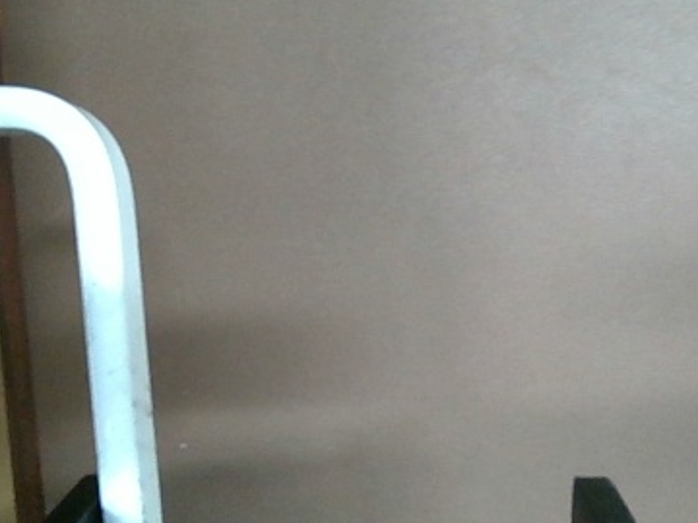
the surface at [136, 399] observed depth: 5 in
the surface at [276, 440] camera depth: 11 in
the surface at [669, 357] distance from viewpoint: 11 in
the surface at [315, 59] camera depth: 11 in
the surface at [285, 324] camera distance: 11 in
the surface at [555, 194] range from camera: 11 in
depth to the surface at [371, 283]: 11 in
